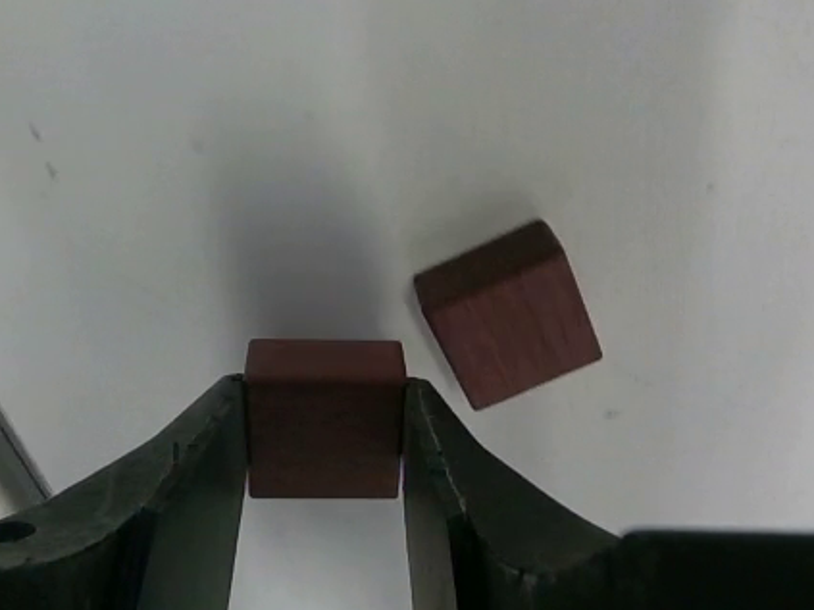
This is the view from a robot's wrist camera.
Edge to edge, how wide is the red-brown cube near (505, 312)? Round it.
roughly 3 cm
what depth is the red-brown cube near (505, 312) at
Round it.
roughly 15 cm
